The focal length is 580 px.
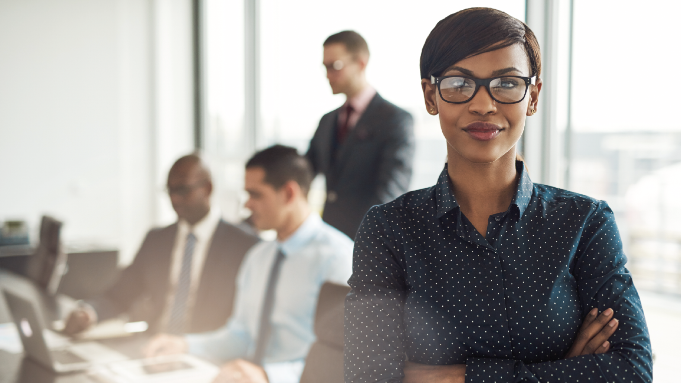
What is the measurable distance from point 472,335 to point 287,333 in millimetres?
1118

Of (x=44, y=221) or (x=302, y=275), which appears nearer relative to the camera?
(x=302, y=275)

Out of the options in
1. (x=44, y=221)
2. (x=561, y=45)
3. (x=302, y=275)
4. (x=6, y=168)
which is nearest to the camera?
(x=302, y=275)

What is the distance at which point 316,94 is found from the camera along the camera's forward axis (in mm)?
4176

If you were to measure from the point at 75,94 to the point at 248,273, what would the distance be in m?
3.85

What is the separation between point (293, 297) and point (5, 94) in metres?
4.24

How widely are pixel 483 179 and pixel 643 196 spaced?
1.61m

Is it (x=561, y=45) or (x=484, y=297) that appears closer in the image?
(x=484, y=297)

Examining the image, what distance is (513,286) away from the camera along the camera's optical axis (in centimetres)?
104

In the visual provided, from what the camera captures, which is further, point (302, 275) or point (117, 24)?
point (117, 24)

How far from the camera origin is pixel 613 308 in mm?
1034

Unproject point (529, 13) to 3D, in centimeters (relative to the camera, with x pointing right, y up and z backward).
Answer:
(84, 80, -258)

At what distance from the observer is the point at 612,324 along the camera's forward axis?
1019 millimetres

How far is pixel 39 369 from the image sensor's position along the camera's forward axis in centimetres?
170

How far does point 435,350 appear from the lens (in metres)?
1.05

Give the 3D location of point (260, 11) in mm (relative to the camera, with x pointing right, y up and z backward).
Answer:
(-670, 1503, -4812)

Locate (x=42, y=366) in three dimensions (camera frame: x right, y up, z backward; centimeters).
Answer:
(-90, -53, -174)

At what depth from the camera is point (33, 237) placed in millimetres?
4777

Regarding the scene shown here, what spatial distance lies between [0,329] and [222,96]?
11.5 feet

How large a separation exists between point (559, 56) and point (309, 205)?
4.26ft

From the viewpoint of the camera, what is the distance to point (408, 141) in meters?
2.46

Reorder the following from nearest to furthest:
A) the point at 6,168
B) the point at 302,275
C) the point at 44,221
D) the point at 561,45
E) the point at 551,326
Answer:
the point at 551,326, the point at 302,275, the point at 561,45, the point at 44,221, the point at 6,168

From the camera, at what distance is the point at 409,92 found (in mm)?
3203
